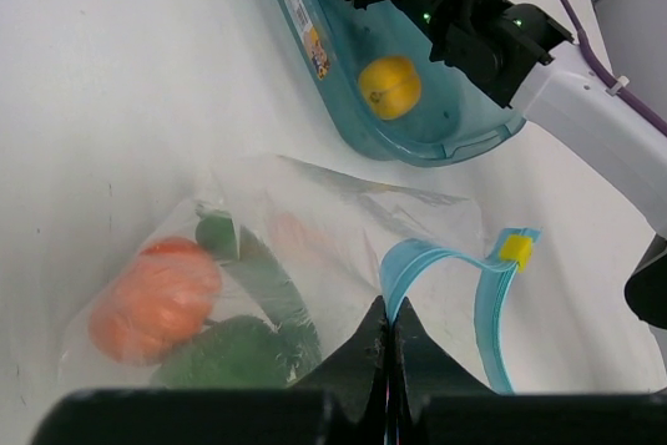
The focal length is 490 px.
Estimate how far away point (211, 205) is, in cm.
38.1
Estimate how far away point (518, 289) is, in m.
0.586
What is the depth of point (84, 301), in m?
0.350
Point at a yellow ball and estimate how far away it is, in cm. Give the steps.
Pixel: (389, 84)
Opposite edges: (377, 59), (404, 112)
Apparent span = sqrt((404 - 377)^2 + (112 - 59)^2) = 59 px
Real span: about 5.9 cm
Depth = focal length * real span / apparent span = 490 * 5.9 / 59 = 49.0 cm
